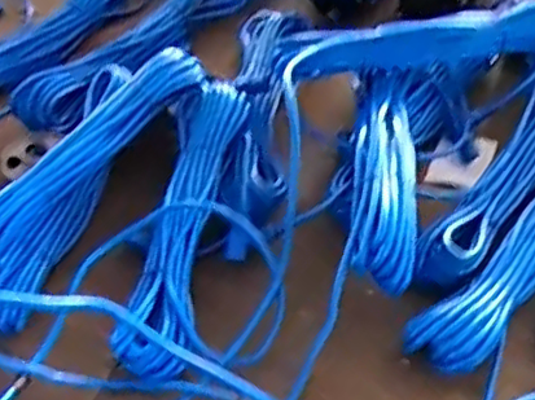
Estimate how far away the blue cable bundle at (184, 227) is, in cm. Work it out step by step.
Edges: (222, 84), (140, 377)
Physical size ≈ 31.4 cm
Apparent size = √((222 - 140)² + (377 - 84)²) = 304 px
Focal length ≈ 770 px
Depth = focal length × physical size / apparent size = 770 × 31.4 / 304 = 79.5 cm
